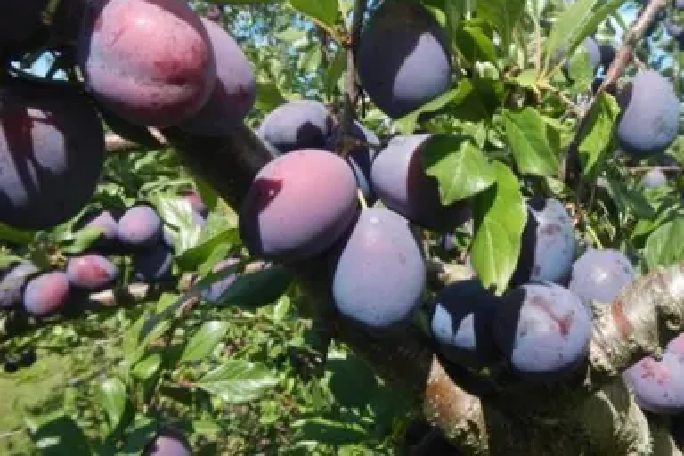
Planning a pinch grasp: is the plum @ column 380, row 273 narrower than the 6 cm finger gap? Yes or no?
yes
Report the point-to-point distance between the plum cluster @ column 681, row 371 and the small twig @ column 351, row 66. (in centimetres) Tell me briefly.
~23.2 cm
What's the depth of the small twig @ column 351, row 66 in this frame? (in centimetres) Tell me briefly.
Approximately 49.9 cm.
